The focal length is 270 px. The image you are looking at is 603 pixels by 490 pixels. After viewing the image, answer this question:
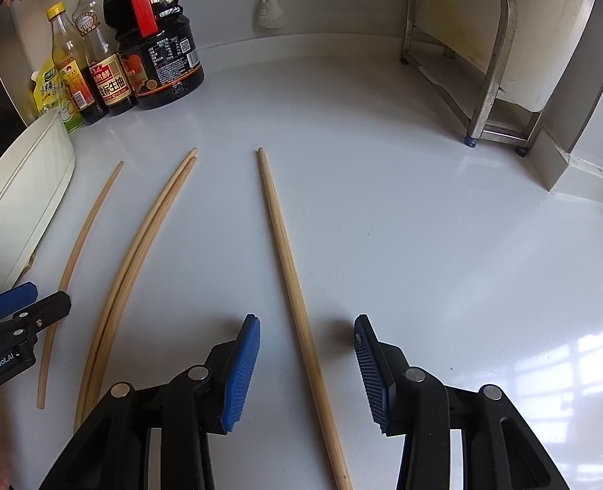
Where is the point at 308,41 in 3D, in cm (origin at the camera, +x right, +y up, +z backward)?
(0.8, 28.8, -29.7)

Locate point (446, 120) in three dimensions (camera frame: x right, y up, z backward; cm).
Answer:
(14.3, 12.7, -21.8)

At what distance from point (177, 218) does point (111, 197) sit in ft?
0.301

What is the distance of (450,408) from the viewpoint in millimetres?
62

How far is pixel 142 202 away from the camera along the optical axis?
0.602ft

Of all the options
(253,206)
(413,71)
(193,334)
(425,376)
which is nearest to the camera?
(425,376)

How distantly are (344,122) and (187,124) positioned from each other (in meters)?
0.158

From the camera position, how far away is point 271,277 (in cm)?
14.2

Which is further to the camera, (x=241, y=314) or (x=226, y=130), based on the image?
(x=226, y=130)

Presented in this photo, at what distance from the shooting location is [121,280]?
14.4cm

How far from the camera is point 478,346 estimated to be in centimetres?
11.2

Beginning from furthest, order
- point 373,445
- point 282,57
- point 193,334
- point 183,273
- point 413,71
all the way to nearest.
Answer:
point 282,57 > point 413,71 > point 183,273 > point 193,334 > point 373,445

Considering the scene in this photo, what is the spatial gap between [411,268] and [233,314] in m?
0.100

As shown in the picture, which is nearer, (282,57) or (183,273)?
(183,273)

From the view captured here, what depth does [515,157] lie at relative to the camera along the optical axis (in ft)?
0.622

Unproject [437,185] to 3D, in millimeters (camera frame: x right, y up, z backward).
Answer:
(97, 44, -171)

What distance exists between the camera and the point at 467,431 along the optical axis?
0.056 meters

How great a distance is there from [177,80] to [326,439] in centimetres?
37.6

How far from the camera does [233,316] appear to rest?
132 mm

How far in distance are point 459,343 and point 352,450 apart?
76 millimetres

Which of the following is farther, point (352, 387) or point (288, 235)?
point (288, 235)

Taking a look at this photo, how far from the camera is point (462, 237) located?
0.147m

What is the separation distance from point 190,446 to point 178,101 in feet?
1.156
